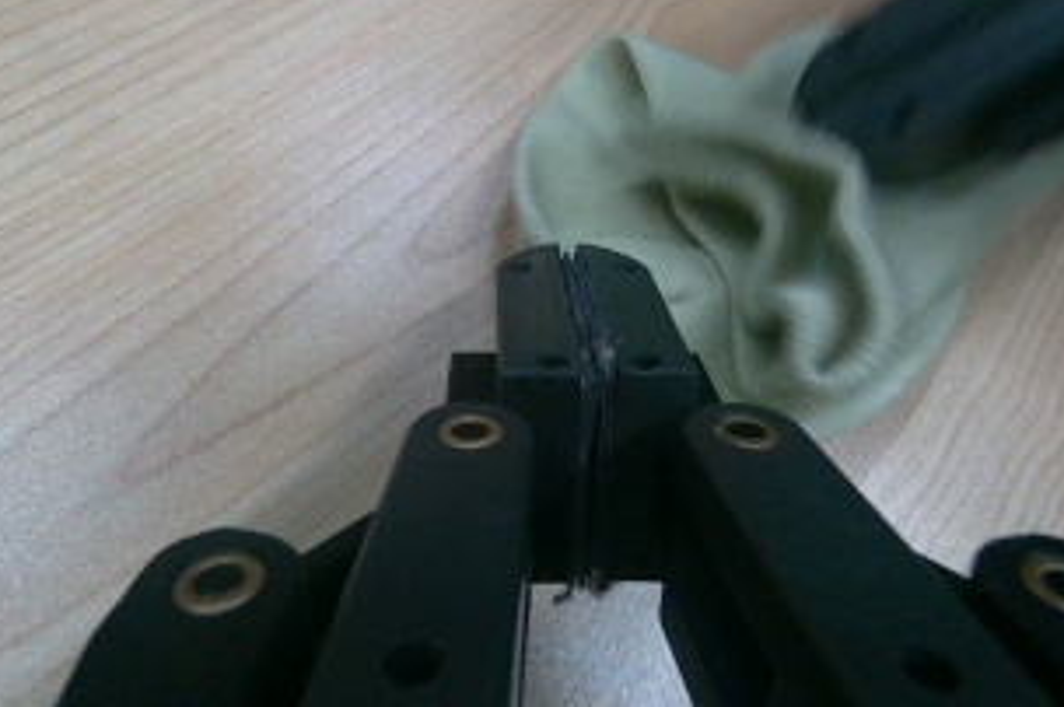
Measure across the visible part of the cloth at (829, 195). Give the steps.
Real span: about 7.5 cm
Opposite edges: (626, 39), (965, 300)
Span in pixels = sqrt((965 - 626)^2 + (300 - 39)^2) = 428 px
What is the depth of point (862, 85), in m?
0.095
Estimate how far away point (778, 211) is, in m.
0.101
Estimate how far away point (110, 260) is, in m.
0.108
